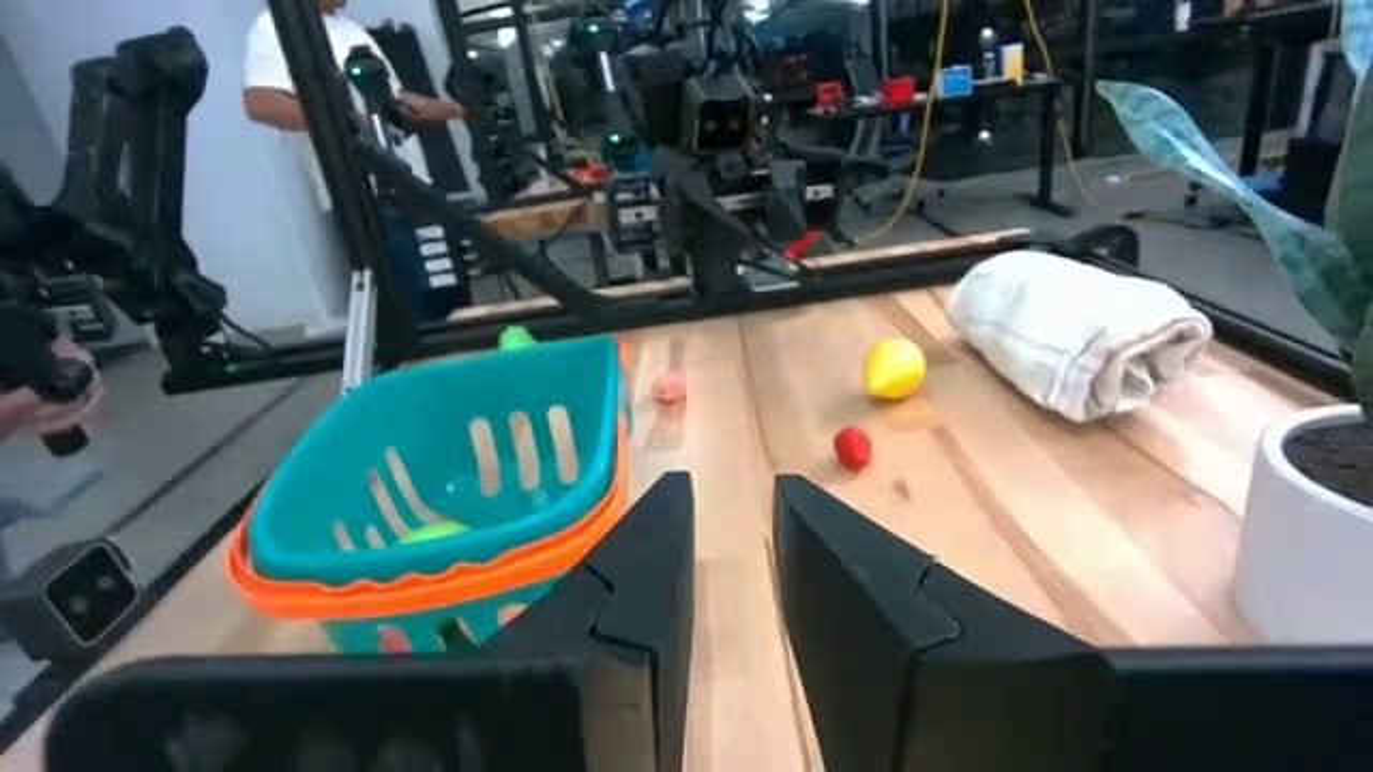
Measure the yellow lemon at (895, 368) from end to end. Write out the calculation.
Physical size: about 4.3 cm
Edges: (865, 368), (925, 368)
Size in the image = 925 - 865 = 60 px
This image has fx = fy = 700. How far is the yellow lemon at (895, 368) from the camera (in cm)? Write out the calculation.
Distance from the camera = focal length * physical size / size in the image = 700 * 4.3 / 60 = 50.2 cm
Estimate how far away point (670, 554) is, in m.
0.075
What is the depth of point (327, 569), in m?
0.267
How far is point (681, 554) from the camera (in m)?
0.076
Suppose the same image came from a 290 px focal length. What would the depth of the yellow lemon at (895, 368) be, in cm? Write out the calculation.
Distance from the camera = focal length * physical size / size in the image = 290 * 4.3 / 60 = 20.8 cm
